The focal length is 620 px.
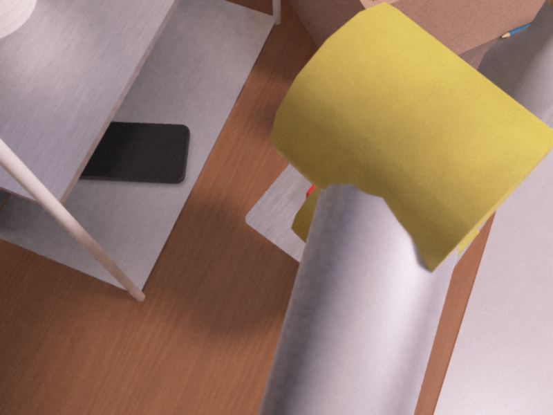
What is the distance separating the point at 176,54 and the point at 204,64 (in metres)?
0.040

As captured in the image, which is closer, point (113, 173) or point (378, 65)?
point (378, 65)

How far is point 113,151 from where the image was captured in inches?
28.98

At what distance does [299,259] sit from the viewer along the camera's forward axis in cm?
70.2

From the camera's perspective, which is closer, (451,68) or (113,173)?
(451,68)

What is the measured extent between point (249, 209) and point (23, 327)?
11.02 inches

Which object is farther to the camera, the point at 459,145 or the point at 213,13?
the point at 213,13

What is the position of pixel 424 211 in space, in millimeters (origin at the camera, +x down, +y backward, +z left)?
(2, -291, -69)

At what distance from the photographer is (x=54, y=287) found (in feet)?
2.278

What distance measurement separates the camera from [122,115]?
2.501 feet

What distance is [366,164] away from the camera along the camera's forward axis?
30.2cm

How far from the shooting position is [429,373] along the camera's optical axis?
2.149 ft

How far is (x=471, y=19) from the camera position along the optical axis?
72.6 centimetres

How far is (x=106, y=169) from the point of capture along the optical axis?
2.387ft

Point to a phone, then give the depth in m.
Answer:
(140,153), 0.734 m

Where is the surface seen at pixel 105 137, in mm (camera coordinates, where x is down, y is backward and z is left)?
(-83, -742, 204)

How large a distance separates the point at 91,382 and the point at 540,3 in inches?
27.31

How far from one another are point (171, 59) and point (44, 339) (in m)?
0.369
